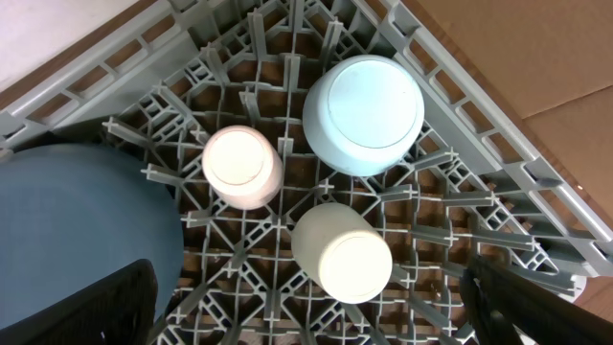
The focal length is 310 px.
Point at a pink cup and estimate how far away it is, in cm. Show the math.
Position in the image: (242, 165)
Endpoints: (214, 189), (270, 144)
Apparent span = √((270 − 214)² + (189 − 144)²) = 72 px
Actual span ≈ 5.7 cm
Distance = focal length × actual span / apparent span = 310 × 5.7 / 72 = 24.5 cm
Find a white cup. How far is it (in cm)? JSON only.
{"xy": [342, 254], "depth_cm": 22.7}
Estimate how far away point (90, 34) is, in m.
0.36
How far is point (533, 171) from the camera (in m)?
0.29
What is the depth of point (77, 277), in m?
0.23
